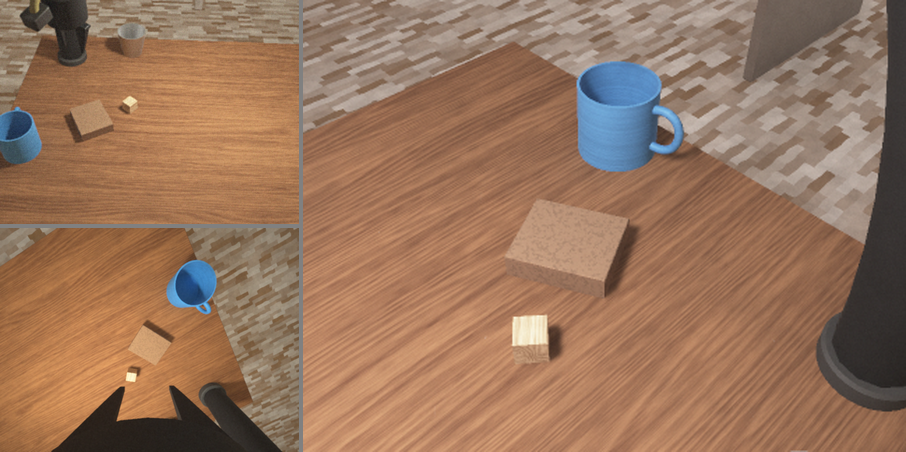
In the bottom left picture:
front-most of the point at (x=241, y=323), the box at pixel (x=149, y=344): The box at pixel (x=149, y=344).
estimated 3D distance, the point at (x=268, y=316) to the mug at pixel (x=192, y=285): 117.3 centimetres.
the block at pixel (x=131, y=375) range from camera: 36.0 centimetres.
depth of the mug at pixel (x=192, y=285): 33.2 centimetres.
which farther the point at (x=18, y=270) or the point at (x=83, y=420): The point at (x=83, y=420).
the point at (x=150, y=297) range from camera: 33.8 centimetres.
